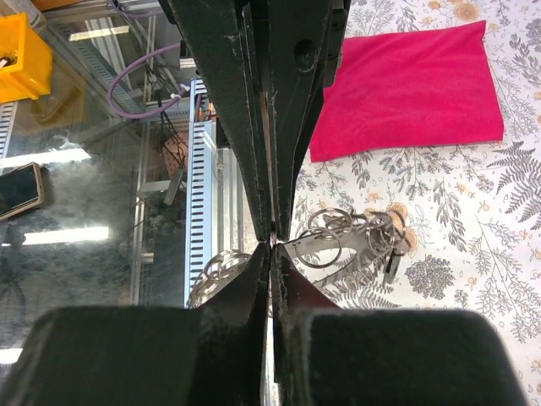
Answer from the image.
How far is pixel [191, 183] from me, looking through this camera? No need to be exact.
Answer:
52 cm
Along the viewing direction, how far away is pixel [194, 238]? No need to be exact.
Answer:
50 cm
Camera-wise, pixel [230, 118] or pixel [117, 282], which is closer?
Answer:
Pixel [230, 118]
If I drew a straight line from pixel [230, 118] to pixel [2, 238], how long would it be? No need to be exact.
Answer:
60 cm
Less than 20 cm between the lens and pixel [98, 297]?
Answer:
Nope
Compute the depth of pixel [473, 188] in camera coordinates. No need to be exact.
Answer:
47 cm
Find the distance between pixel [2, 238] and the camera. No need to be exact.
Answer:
53 cm
